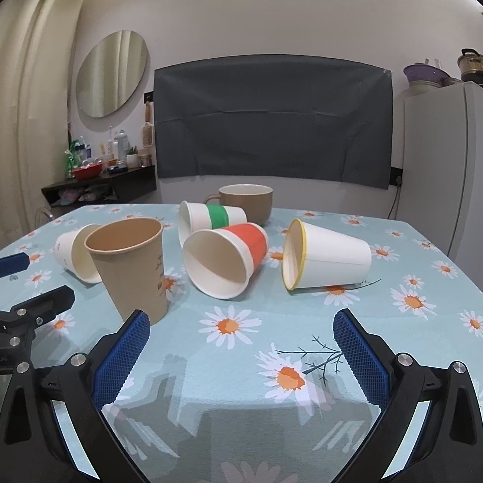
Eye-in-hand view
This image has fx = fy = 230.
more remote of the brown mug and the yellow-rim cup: brown mug
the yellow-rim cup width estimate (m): 0.063
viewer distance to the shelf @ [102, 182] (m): 0.870
